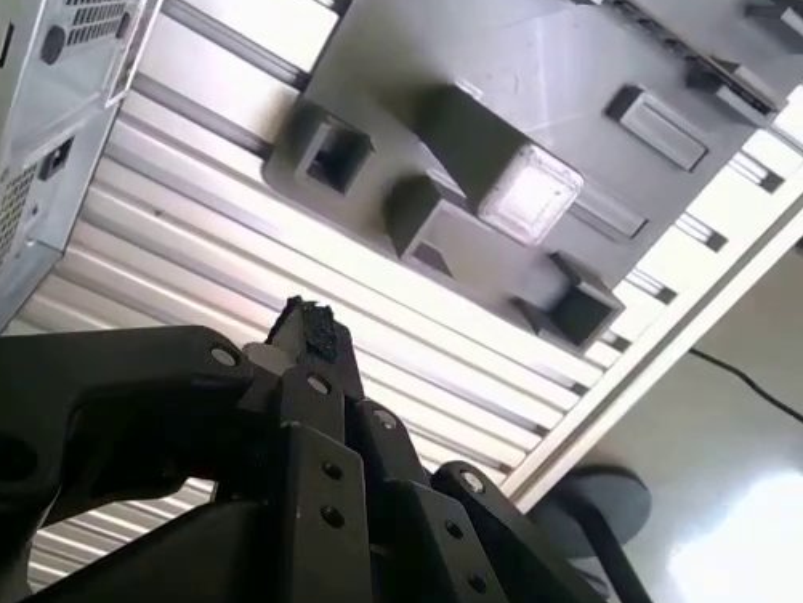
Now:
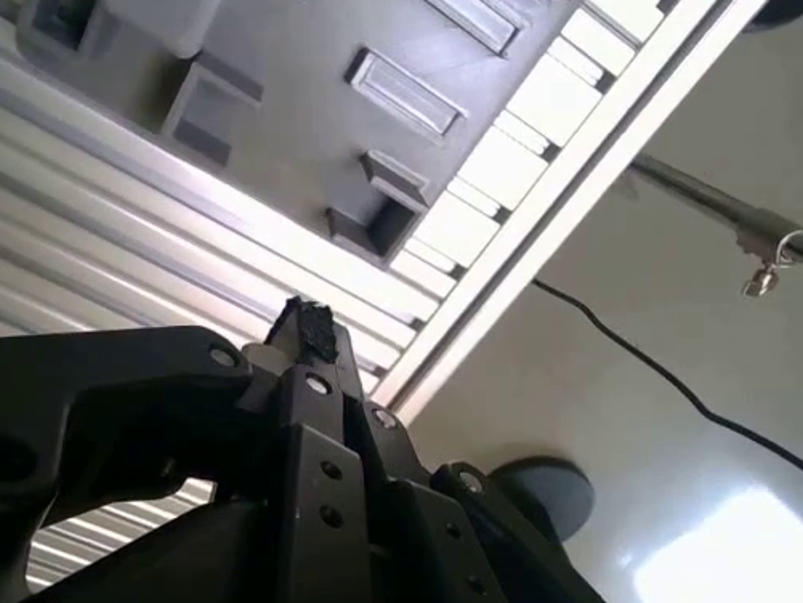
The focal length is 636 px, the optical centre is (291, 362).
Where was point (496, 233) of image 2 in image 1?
[661, 311]
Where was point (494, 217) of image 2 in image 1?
[658, 296]
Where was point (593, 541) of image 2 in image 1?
[648, 545]
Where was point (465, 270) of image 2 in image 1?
[629, 343]
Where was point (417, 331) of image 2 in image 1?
[580, 396]
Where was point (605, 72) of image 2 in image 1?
[774, 176]
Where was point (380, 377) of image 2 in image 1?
[542, 436]
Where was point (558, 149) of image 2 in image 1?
[724, 239]
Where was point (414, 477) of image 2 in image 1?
on the gripper
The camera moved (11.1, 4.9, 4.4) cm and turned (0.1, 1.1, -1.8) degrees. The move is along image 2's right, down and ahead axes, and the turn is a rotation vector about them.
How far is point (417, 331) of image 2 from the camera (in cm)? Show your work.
Match in image 1: (580, 396)
Lens distortion: small
With the camera's turn undone = (580, 396) rotated by (-0.1, -1.1, 1.8) degrees = (564, 406)
Shift in x = 564 - 417 = 147 px
Pixels from centre = 564 - 291 = 273 px
Depth = (focal length × move right - pixels from centre × move ahead) / shift = (636 × 11.1 - 273 × 4.4) / 147 = (7059.6 - 1201.2) / 147 = 5858.4 / 147 = 39.9 cm
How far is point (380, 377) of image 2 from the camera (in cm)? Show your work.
Match in image 1: (542, 436)
Lens distortion: small
With the camera's turn undone = (542, 436) rotated by (-0.1, -1.1, 1.8) degrees = (526, 444)
Shift in x = 526 - 380 = 146 px
Pixels from centre = 526 - 291 = 235 px
Depth = (focal length × move right - pixels from centre × move ahead) / shift = (636 × 11.1 - 235 × 4.4) / 146 = (7059.6 - 1034) / 146 = 6025.6 / 146 = 41.3 cm
